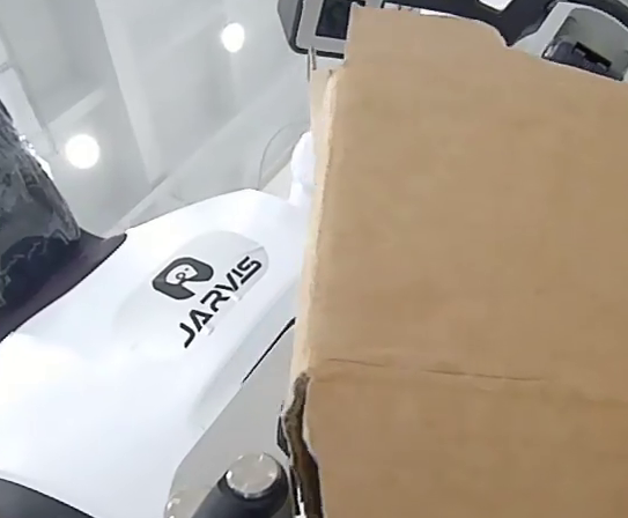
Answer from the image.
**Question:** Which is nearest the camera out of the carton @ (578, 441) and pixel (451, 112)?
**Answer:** The carton @ (578, 441).

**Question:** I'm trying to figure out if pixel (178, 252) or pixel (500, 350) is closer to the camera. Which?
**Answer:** Pixel (500, 350).

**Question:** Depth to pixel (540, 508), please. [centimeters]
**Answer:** 5.8cm.

